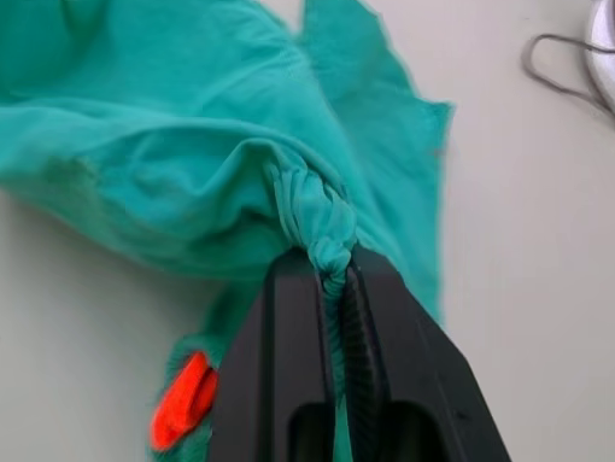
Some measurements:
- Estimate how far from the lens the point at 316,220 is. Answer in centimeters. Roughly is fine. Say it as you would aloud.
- nine centimetres
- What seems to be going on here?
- The gripper seems to be grasping a piece of cloth, perhaps to move or fold it.
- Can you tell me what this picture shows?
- A black two-jawed gripper pinches a bunched-up piece of teal fabric over a pale surface, with a bright orange-red patch at the lower left and part of a white object with a grey loop at the top right.
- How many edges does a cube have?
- Twelve
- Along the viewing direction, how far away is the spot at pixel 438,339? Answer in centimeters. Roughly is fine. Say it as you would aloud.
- seven centimetres
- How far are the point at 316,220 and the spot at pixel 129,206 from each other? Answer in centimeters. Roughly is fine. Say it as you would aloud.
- five centimetres
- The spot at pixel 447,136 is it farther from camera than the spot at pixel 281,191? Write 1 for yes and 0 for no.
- 1
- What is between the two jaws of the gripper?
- Bunched teal fabric
